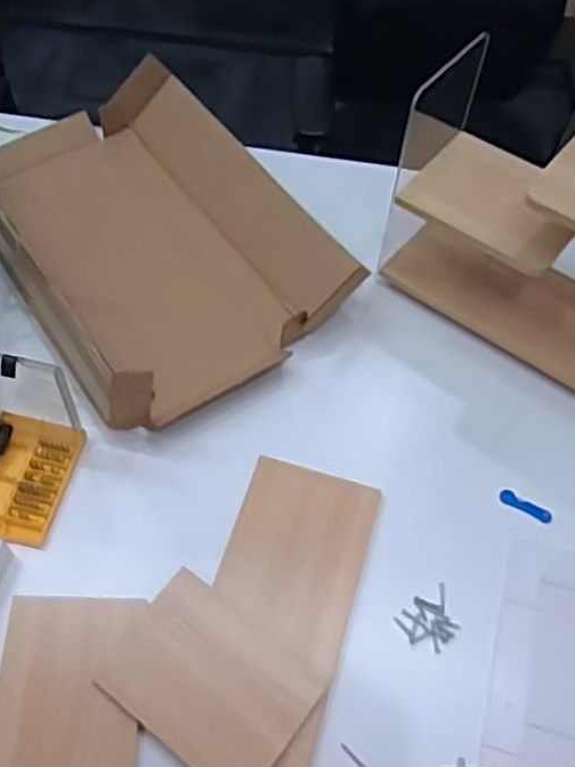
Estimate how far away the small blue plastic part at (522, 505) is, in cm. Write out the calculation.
Edges: (498, 493), (552, 520)
True span: about 7.2 cm
Span in pixels = sqrt((552 - 498)^2 + (520 - 493)^2) = 60 px
Focal length: about 720 px
Distance = focal length * true span / span in pixels = 720 * 7.2 / 60 = 86.4 cm
